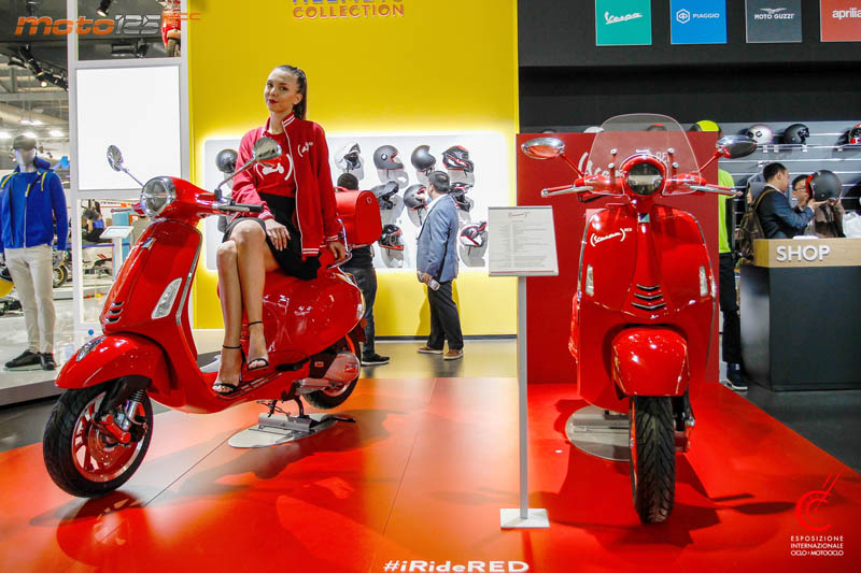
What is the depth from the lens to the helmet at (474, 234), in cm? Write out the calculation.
Opposite edges: (458, 235), (486, 235)
True size across the line of sight ~ 27.9 cm
Size in pixels = 486 - 458 = 28 px
Focal length ~ 610 px
Distance = focal length * true size / size in pixels = 610 * 27.9 / 28 = 607.8 cm
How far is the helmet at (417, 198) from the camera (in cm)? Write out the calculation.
Opposite edges: (415, 184), (415, 210)
True size across the line of sight ~ 26.5 cm
Size in pixels = 210 - 184 = 26 px
Distance = focal length * true size / size in pixels = 610 * 26.5 / 26 = 621.7 cm
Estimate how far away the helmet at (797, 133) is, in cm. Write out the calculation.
Opposite edges: (781, 135), (809, 135)
True size across the line of sight ~ 27.8 cm
Size in pixels = 809 - 781 = 28 px
Distance = focal length * true size / size in pixels = 610 * 27.8 / 28 = 605.6 cm
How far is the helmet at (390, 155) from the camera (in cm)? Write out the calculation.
Opposite edges: (373, 162), (402, 162)
True size across the line of sight ~ 28.2 cm
Size in pixels = 402 - 373 = 29 px
Distance = focal length * true size / size in pixels = 610 * 28.2 / 29 = 593.2 cm
